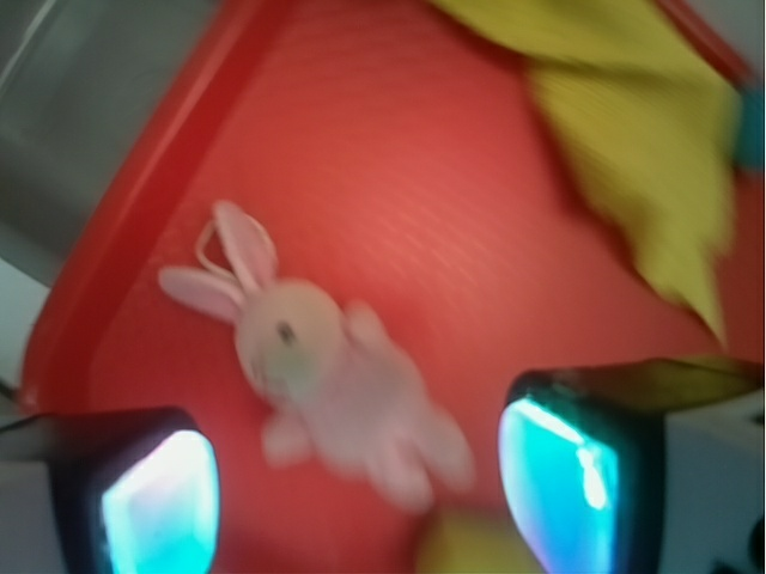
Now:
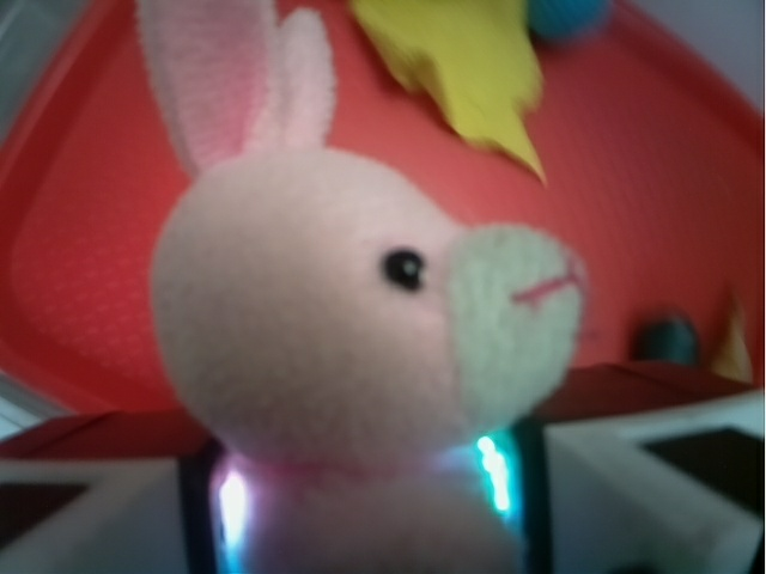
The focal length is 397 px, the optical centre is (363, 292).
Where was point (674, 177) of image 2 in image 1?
out of view
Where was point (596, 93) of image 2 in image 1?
out of view
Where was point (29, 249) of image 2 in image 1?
[118, 330]
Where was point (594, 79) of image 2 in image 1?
out of view
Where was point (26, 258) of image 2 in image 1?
[115, 341]
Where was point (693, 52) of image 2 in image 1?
out of view
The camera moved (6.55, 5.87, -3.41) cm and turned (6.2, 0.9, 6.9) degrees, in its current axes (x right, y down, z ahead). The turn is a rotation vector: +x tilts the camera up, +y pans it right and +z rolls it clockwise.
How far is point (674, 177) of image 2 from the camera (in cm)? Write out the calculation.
In image 1: out of view, so can't triangulate
Depth by eye ≈ 21.0 cm
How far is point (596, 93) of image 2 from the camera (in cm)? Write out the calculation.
In image 1: out of view, so can't triangulate
Depth by eye ≈ 20.6 cm
